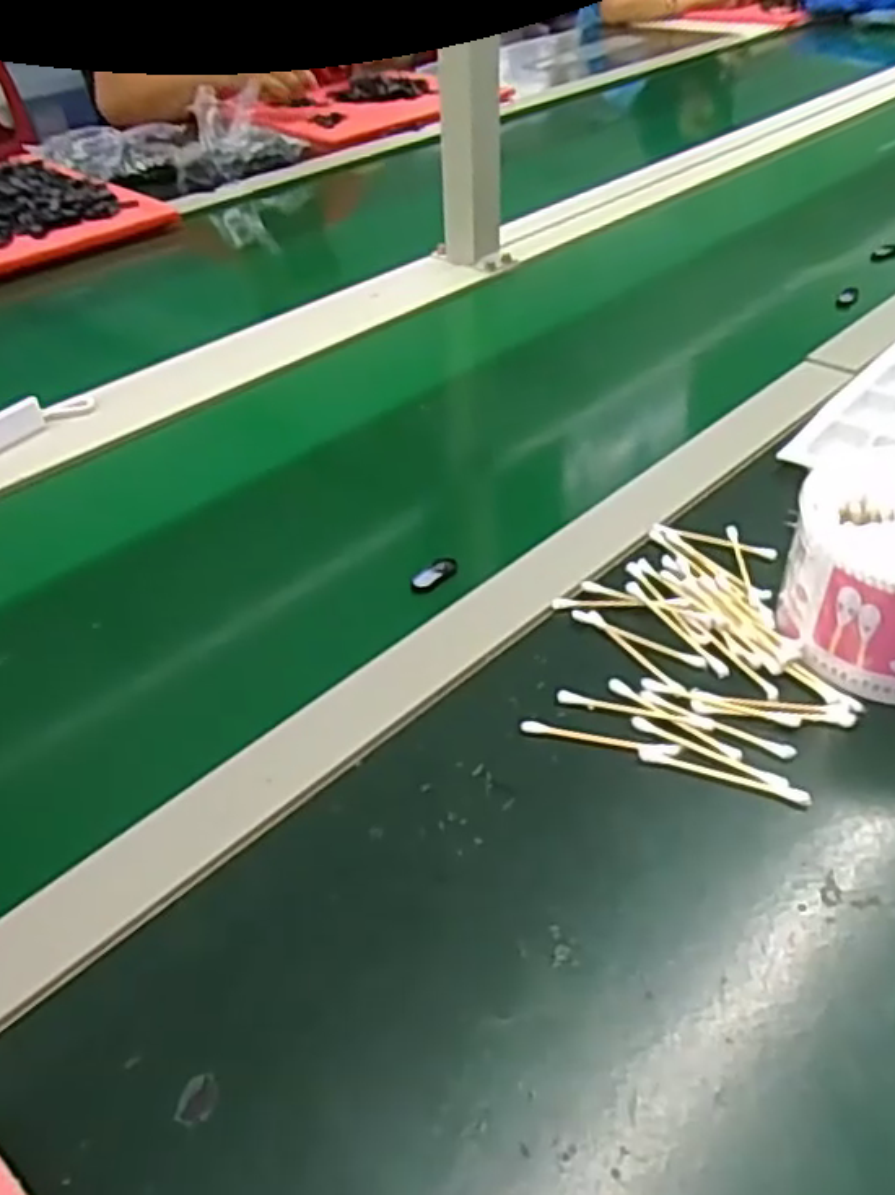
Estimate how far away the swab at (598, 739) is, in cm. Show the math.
Edges: (519, 726), (677, 751)
Physical size ~ 7.4 cm
Apparent size = sqrt((677 - 519)**2 + (751 - 726)**2) = 160 px
Focal length ~ 970 px
Depth = focal length * physical size / apparent size = 970 * 7.4 / 160 = 44.9 cm
